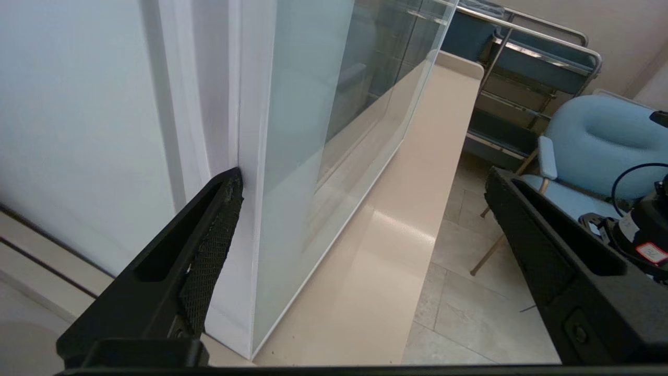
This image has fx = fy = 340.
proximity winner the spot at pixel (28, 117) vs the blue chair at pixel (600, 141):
The spot at pixel (28, 117).
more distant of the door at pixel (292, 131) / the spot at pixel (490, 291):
The spot at pixel (490, 291).
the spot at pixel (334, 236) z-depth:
35.9 cm.
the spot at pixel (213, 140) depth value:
12.6 cm.
